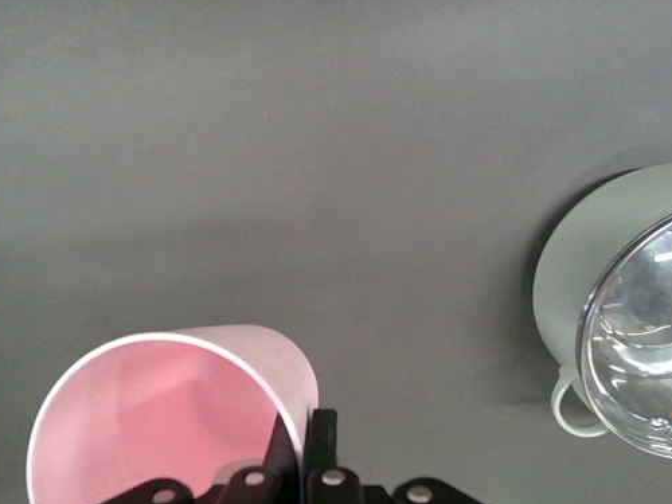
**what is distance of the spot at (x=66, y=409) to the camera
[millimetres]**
149

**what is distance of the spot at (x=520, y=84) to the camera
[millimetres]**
497

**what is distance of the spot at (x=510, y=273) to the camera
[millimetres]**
561

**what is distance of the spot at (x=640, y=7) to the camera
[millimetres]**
474

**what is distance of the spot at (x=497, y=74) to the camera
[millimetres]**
495

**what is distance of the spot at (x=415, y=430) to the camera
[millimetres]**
630

